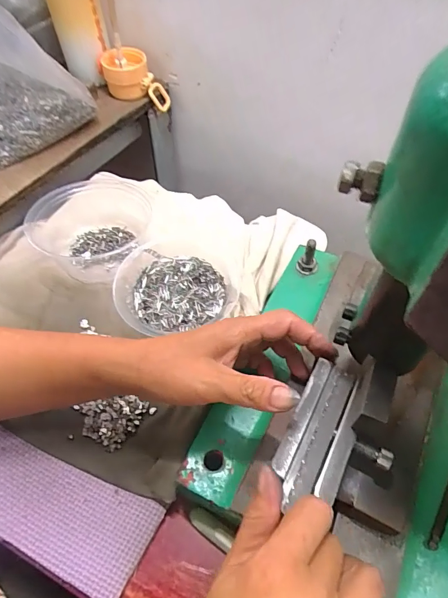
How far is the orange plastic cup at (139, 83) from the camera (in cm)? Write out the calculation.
Endpoints: (123, 46), (162, 112)
True size: about 12.2 cm
Size in pixels = sqrt((162 - 123)^2 + (112 - 46)^2) = 77 px
Focal length: about 400 px
Distance from the camera = focal length * true size / size in pixels = 400 * 12.2 / 77 = 63.4 cm
